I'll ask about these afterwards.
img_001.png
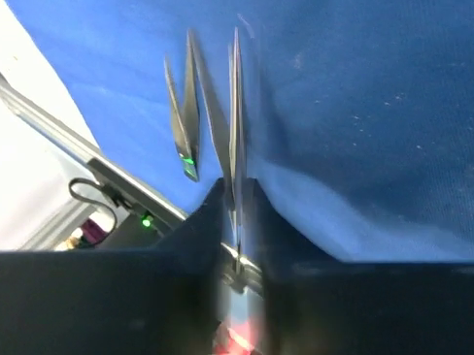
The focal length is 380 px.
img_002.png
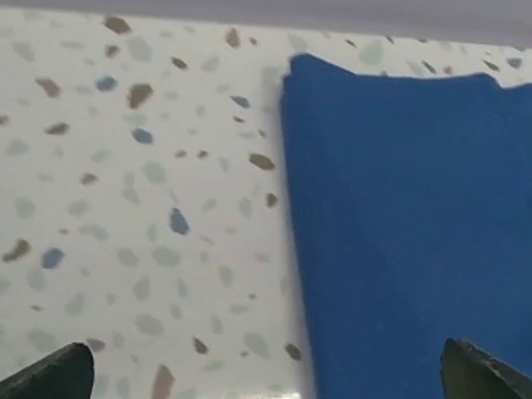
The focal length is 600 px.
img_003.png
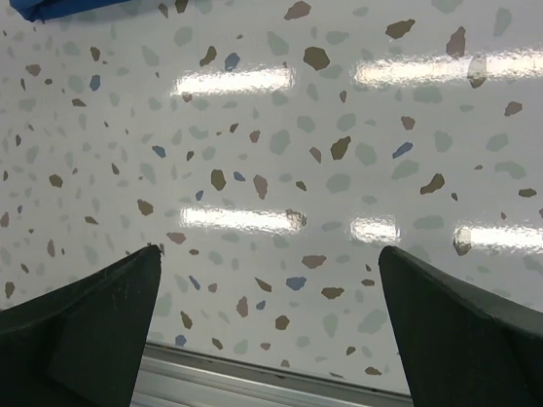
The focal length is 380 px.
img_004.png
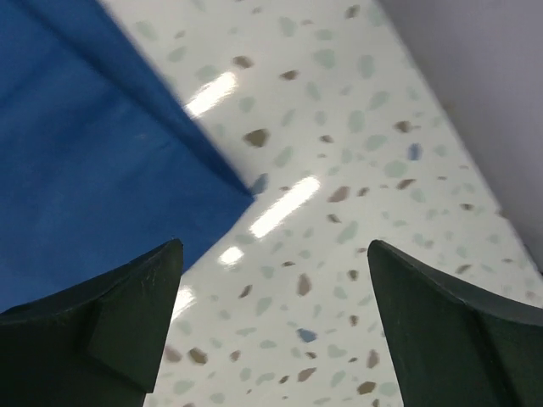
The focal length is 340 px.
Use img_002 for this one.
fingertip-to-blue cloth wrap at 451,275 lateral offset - Right: 129 mm.
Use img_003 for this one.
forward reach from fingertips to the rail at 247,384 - 25 mm.
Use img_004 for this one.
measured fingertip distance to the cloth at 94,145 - 173 mm.
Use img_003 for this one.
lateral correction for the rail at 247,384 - Left: 24 mm.
